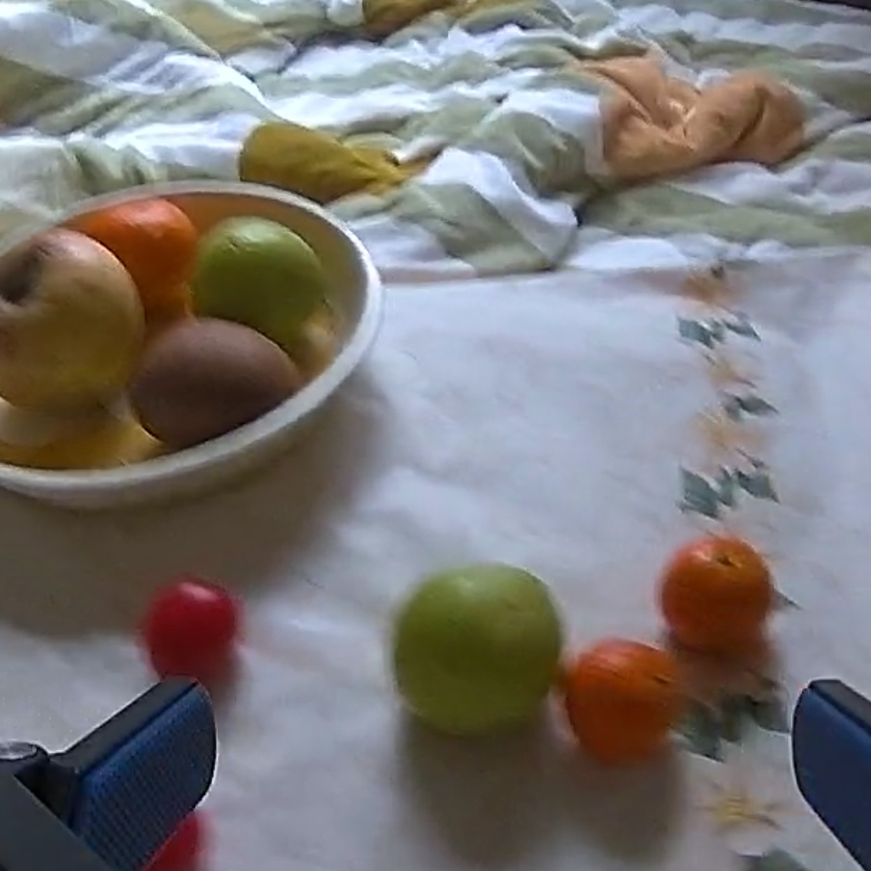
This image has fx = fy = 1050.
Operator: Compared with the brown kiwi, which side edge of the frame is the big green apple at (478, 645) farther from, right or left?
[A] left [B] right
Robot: [A]
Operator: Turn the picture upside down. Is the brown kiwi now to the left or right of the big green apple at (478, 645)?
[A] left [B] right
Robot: [B]
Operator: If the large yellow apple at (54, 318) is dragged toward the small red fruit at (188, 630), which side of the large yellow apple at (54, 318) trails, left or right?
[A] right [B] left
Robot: [B]
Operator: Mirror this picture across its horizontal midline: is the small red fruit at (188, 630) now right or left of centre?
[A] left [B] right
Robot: [A]
